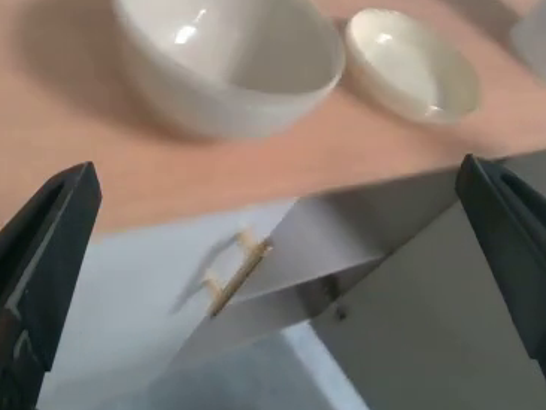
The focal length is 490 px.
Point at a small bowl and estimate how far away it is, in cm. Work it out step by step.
Pixel: (413, 72)
Edges: (346, 28), (472, 111)
Apparent span = √((472 - 346)² + (111 - 28)²) = 151 px
Physical span ≈ 12.8 cm
Depth = focal length · physical span / apparent span = 490 · 12.8 / 151 = 41.5 cm
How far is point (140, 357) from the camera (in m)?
0.588
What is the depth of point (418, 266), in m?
0.737
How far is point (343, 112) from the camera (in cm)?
35.2
